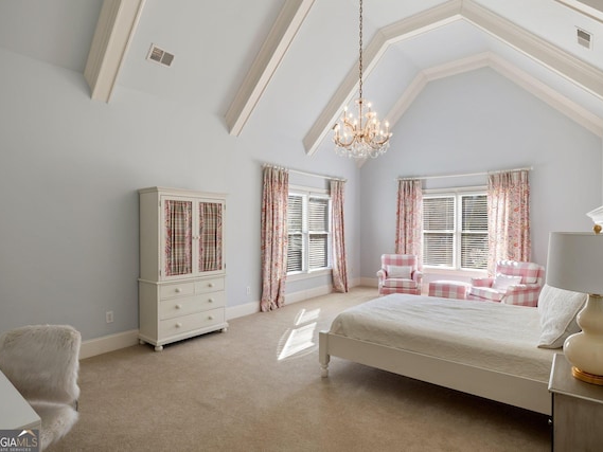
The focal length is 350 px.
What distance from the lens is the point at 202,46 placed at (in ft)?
13.3

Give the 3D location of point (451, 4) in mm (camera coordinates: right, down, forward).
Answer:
(1902, -2795, 4396)

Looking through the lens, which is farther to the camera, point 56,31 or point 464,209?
point 464,209

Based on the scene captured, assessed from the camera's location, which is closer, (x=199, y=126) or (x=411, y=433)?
(x=411, y=433)

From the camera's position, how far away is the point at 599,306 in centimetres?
170

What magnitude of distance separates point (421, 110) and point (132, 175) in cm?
530

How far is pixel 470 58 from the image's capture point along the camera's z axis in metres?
5.99

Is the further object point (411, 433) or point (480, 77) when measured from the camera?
point (480, 77)

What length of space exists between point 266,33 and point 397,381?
4.18 meters

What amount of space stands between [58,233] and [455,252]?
19.8ft

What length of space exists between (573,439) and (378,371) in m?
1.91

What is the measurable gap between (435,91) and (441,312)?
16.1ft

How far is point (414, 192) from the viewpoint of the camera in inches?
268

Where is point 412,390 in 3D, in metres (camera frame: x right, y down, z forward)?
(0.94, 1.39, 2.96)

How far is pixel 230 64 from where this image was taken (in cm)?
447

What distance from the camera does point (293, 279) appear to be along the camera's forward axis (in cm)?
616

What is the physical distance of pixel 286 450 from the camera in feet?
7.12

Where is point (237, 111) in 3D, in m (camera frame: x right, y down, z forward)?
(-0.88, -1.59, 4.93)

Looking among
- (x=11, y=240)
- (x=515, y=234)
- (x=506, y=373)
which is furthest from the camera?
(x=515, y=234)

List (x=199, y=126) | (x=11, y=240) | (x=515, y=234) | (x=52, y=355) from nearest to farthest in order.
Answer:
(x=52, y=355) < (x=11, y=240) < (x=199, y=126) < (x=515, y=234)

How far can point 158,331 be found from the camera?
12.7 feet

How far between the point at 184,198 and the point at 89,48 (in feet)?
5.71

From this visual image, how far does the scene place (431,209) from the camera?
6.79 metres
